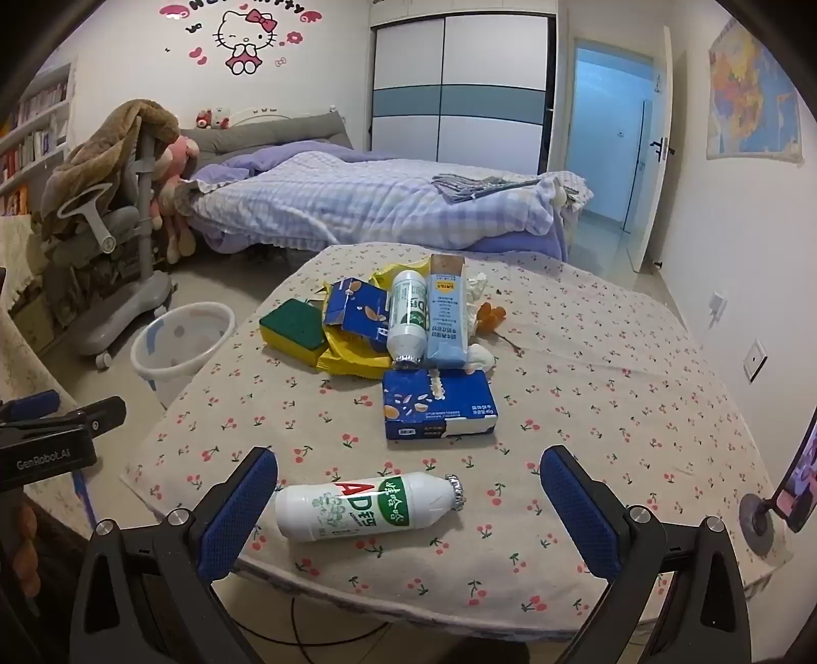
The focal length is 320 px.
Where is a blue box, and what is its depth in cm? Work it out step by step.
Pixel: (424, 402)
Edges: (384, 405), (492, 399)
Apparent span = √((492 - 384)² + (405 - 399)²) = 108 px
Actual span ≈ 9.0 cm
Distance = focal length · actual span / apparent span = 320 · 9.0 / 108 = 26.7 cm
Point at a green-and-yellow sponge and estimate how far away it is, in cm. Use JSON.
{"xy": [293, 328], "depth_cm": 31.7}
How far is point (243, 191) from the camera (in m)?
0.973
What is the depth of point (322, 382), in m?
0.298
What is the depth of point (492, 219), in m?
0.531
